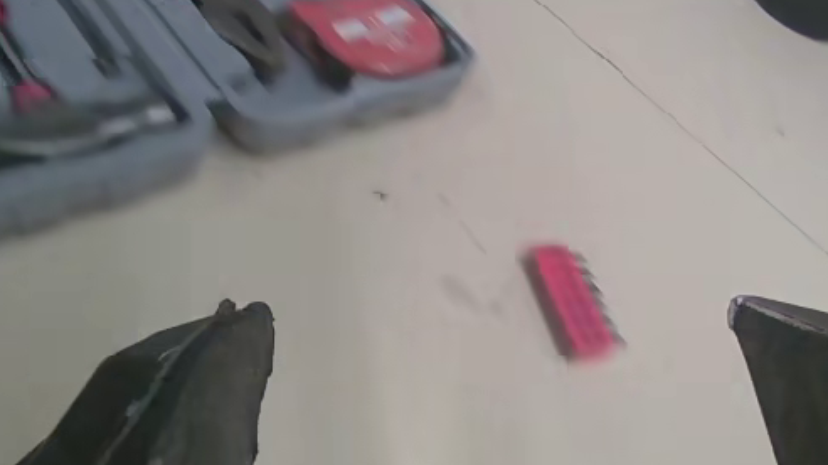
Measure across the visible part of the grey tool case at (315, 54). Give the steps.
Real span ≈ 17.2 cm
Endpoints: (26, 54), (472, 54)
Span in the image = 472 − 26 = 446 px
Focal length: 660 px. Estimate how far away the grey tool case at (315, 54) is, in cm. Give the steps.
Distance from the camera = focal length × real span ÷ span in the image = 660 × 17.2 ÷ 446 = 25.5 cm
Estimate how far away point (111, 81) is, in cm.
23.2
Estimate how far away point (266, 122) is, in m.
0.236
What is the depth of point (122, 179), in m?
0.208
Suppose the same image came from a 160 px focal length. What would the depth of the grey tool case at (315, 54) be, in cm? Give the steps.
Distance from the camera = focal length × real span ÷ span in the image = 160 × 17.2 ÷ 446 = 6.2 cm
